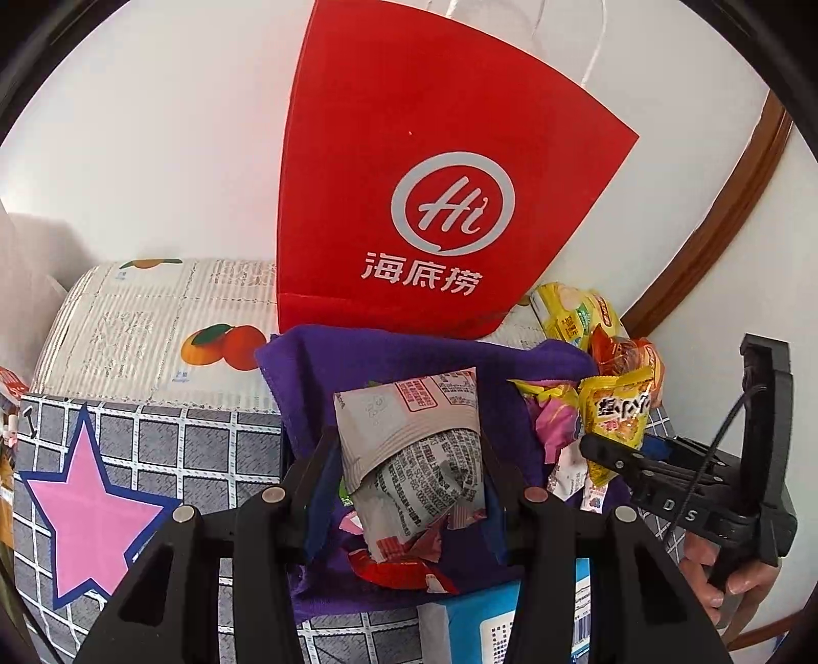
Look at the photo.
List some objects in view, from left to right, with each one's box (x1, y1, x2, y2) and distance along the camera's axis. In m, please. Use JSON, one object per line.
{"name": "purple cloth", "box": [256, 325, 597, 622], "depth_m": 0.230}
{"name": "red paper bag", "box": [277, 0, 638, 338], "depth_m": 0.162}
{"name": "red snack package", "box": [348, 549, 458, 595], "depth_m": 0.151}
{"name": "pink snack package", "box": [511, 380, 582, 464], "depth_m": 0.259}
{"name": "red snack package", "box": [589, 325, 665, 408], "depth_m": 0.330}

